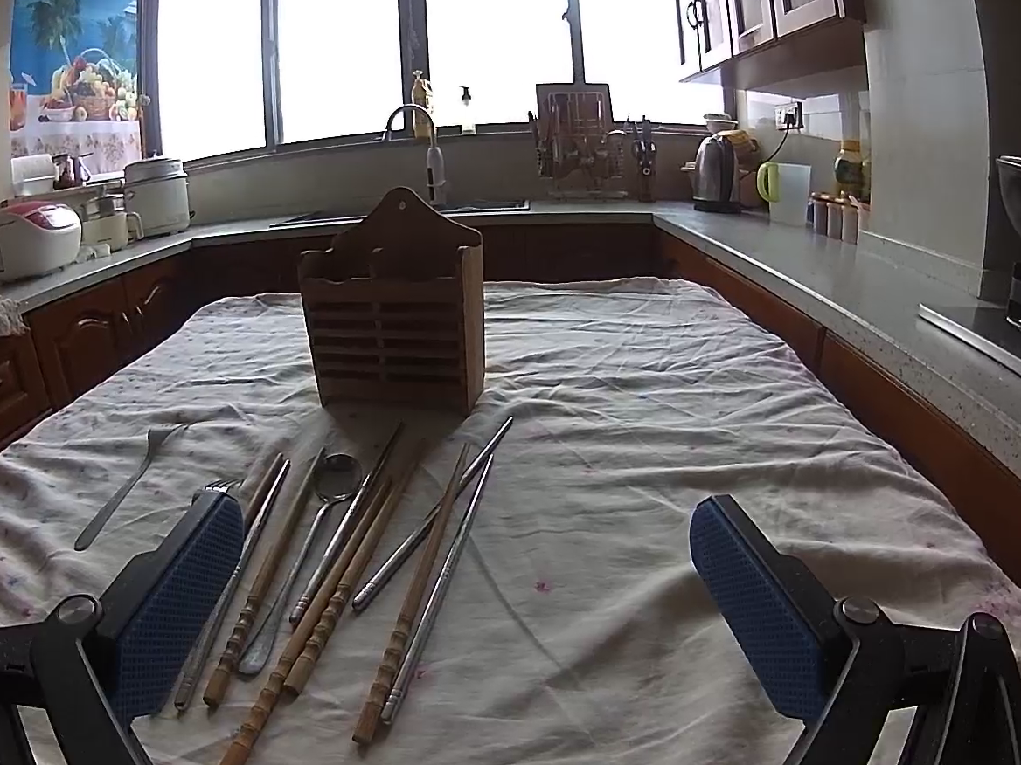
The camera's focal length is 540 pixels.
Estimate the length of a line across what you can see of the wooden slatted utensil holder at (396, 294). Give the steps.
True span ≈ 19.0 cm
Opposite edges: (390, 191), (392, 403)
Span in pixels = √((392 - 390)² + (403 - 191)²) = 212 px
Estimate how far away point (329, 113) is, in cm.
214.5
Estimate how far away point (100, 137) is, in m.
1.835
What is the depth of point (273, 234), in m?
1.537
